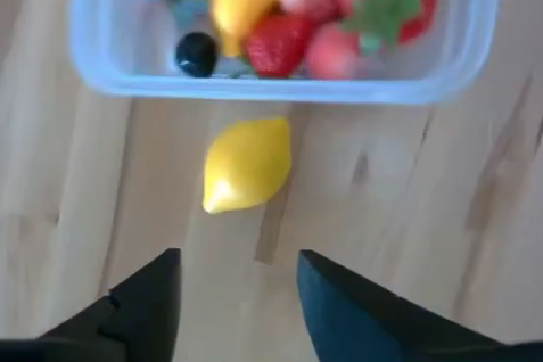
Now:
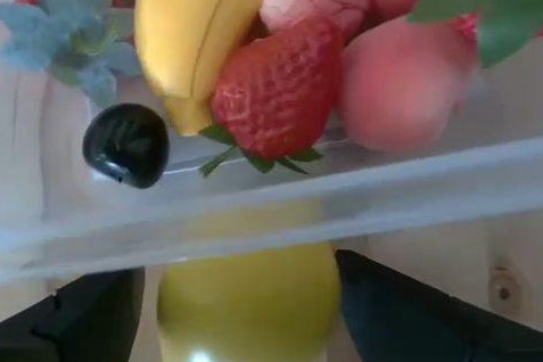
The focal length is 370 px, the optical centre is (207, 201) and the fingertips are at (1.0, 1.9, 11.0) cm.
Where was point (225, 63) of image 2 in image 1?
[257, 24]
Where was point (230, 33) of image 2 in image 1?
[263, 7]
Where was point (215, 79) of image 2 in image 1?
[250, 30]
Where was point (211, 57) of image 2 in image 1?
[250, 18]
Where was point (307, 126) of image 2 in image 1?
[288, 63]
